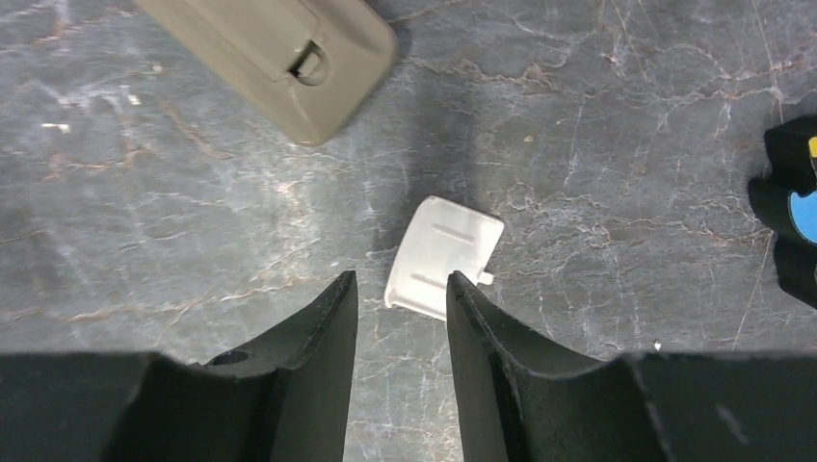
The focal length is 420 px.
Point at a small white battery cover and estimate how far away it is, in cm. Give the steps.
Pixel: (444, 252)
Opposite edges: (399, 247), (493, 279)
Size in pixels = √((493 − 399)² + (279 − 247)²) = 99 px
Actual size ≈ 4.1 cm
Distance = focal length × actual size / size in pixels = 420 × 4.1 / 99 = 17.4 cm
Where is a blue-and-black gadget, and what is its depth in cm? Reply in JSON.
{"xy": [793, 217], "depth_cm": 14.1}
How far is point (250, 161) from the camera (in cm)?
16.0
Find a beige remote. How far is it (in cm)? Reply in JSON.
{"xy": [280, 49], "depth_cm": 12.4}
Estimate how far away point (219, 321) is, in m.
0.18
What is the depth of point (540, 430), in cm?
5.5
